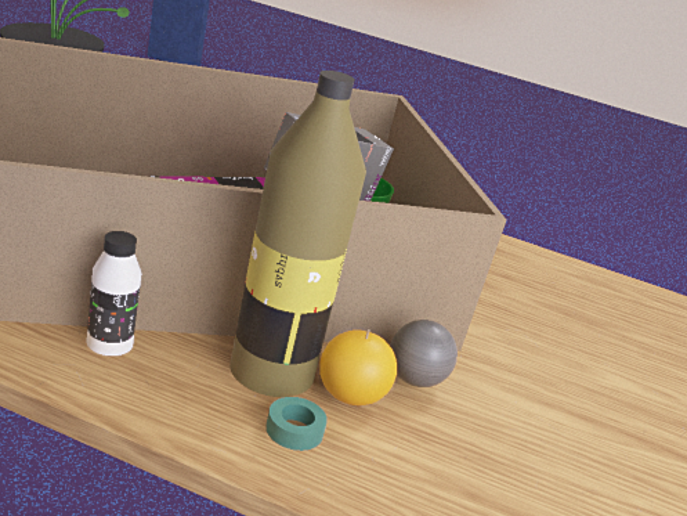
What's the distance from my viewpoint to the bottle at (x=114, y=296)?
0.804 metres
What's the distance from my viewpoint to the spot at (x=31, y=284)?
0.833 metres
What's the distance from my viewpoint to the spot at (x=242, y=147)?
1.231 metres
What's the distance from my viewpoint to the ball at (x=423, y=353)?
0.866 metres
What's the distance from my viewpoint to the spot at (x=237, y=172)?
1.248 metres
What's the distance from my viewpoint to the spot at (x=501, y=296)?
1.140 metres
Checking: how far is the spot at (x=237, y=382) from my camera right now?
0.843 metres
